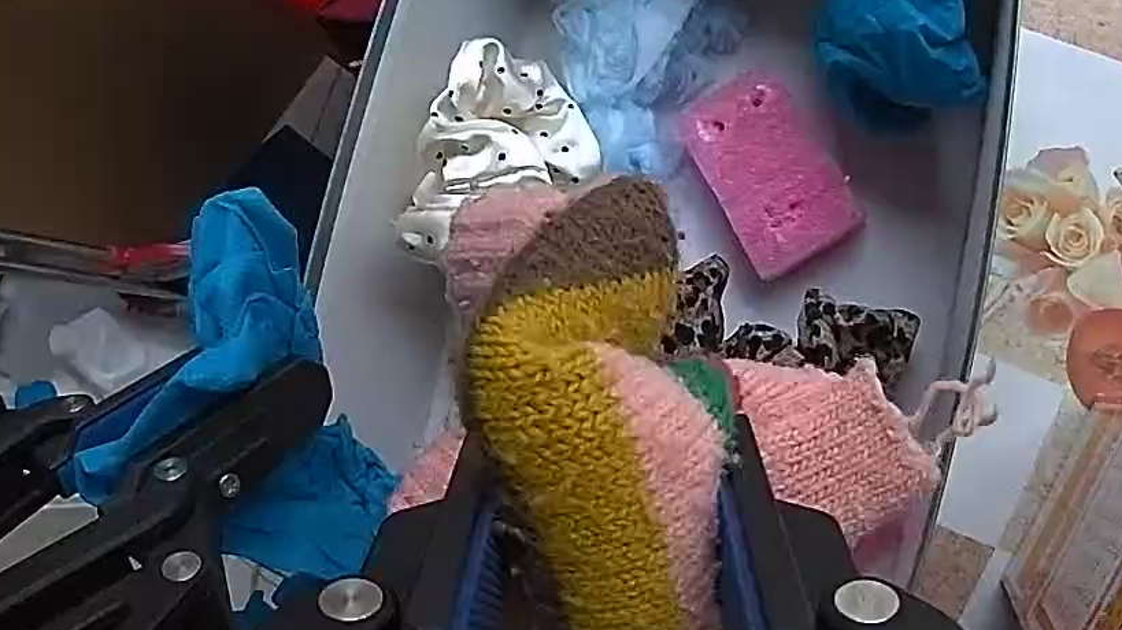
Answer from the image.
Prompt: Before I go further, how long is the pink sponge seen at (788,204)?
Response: 0.07 meters

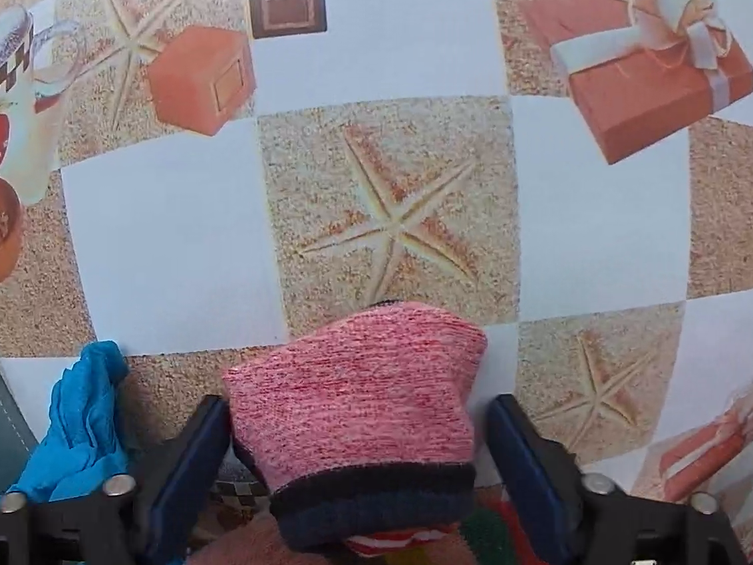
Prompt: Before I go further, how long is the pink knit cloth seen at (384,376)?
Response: 0.06 meters

